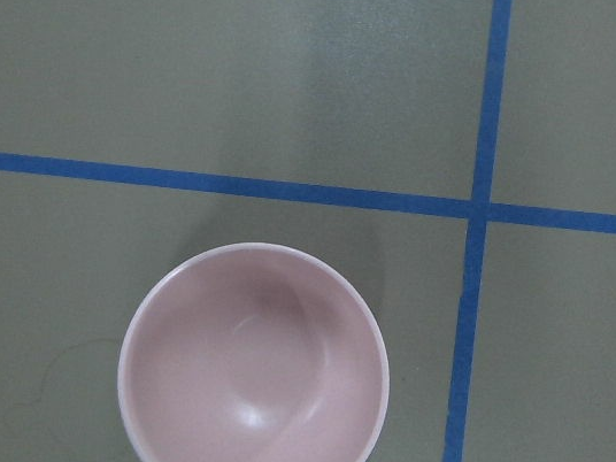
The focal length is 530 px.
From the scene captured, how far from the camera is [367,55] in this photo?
0.299 metres

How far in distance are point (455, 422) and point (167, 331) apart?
0.161m

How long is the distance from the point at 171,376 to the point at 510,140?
0.220m

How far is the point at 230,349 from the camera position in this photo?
0.295 m

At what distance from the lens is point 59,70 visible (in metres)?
0.310

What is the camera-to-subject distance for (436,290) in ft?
0.950

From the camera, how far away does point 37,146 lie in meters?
0.308

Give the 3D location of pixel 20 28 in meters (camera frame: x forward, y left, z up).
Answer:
(0.313, 0.169, 0.119)

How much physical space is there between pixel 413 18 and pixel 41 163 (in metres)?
0.227

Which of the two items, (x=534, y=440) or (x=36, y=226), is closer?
(x=534, y=440)

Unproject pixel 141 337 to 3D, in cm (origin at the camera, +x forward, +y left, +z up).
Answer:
(24.6, 7.7, -5.0)

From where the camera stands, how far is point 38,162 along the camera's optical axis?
1.008ft

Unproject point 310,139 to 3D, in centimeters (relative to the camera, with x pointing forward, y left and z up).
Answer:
(29.8, -0.2, 5.1)

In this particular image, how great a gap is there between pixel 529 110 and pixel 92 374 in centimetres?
28.5

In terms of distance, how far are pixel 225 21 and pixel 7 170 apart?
15.3cm

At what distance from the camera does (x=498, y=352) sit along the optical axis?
0.937 ft

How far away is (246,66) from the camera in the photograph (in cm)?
30.3

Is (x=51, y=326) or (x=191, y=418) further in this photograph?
(x=51, y=326)

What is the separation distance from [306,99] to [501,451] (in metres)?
0.220

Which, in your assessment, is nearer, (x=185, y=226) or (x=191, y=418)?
(x=191, y=418)

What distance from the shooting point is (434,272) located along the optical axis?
29.0cm
